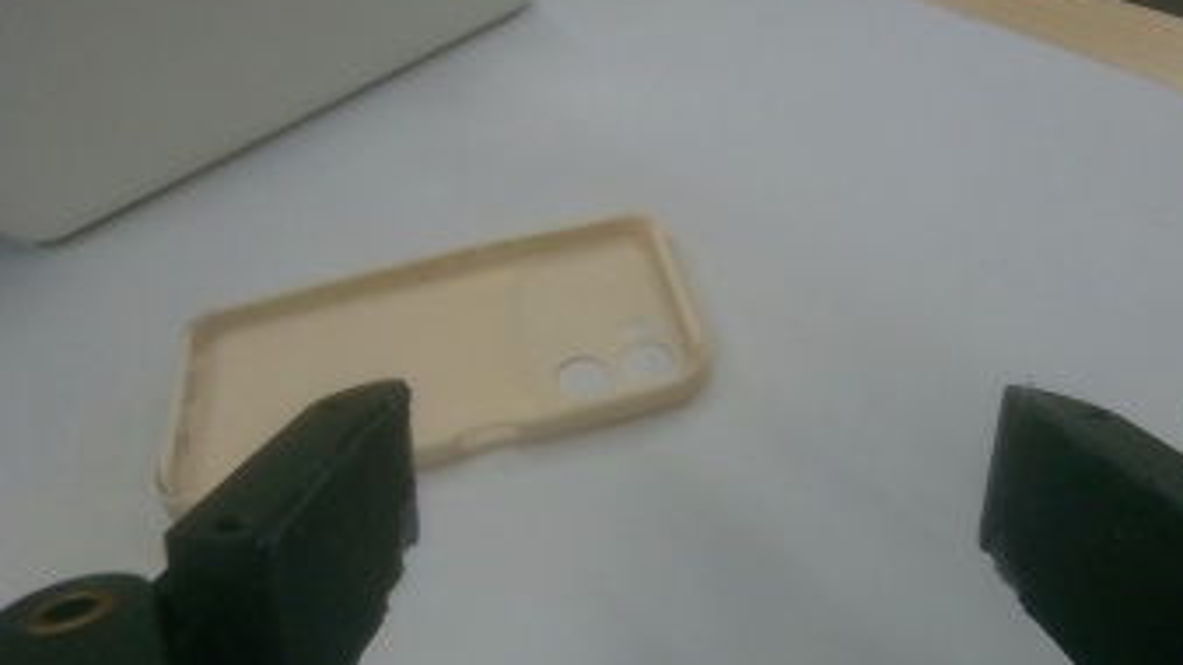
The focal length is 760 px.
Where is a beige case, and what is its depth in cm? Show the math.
Position in the image: (533, 330)
Edge pixels: (173, 424), (687, 300)
Span in the image = √((687 - 173)² + (424 - 300)²) = 529 px
True span ≈ 17.0 cm
Depth = focal length · true span / span in the image = 760 · 17.0 / 529 = 24.4 cm
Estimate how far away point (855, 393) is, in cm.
22.7
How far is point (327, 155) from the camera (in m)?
0.327
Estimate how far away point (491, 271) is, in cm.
27.3
